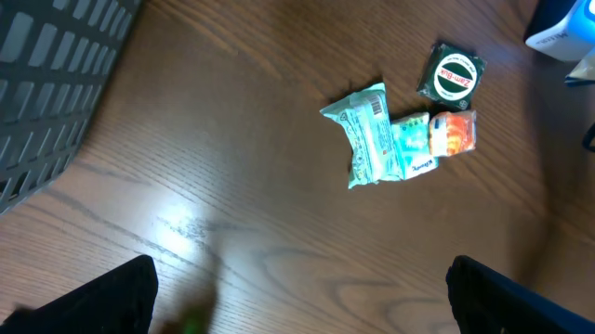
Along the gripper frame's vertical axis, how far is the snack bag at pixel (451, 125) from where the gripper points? Down by 4.0 cm
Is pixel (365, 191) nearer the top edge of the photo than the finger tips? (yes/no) Yes
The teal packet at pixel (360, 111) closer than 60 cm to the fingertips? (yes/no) Yes
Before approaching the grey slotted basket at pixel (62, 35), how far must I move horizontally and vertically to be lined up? Left by 15.8 cm, then up by 6.4 cm
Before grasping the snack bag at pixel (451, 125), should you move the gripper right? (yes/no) Yes
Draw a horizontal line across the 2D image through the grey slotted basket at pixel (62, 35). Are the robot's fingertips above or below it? Below
